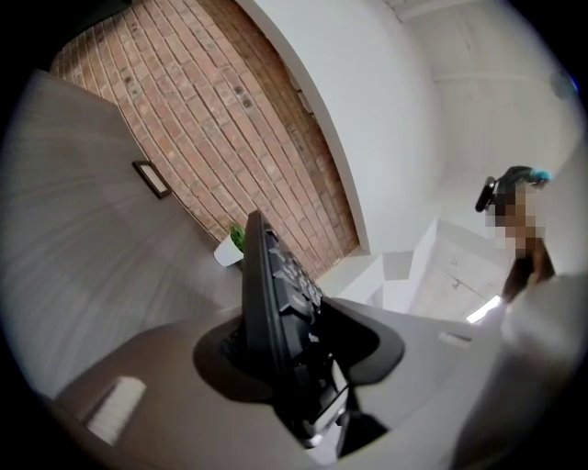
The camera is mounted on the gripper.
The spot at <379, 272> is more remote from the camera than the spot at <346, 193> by 10.0 inches.
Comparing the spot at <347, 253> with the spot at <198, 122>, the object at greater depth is the spot at <347, 253>.
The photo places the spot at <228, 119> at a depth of 16.0 inches.
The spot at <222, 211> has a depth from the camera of 21.1 inches.
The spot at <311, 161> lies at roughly 23.9 inches from the camera.
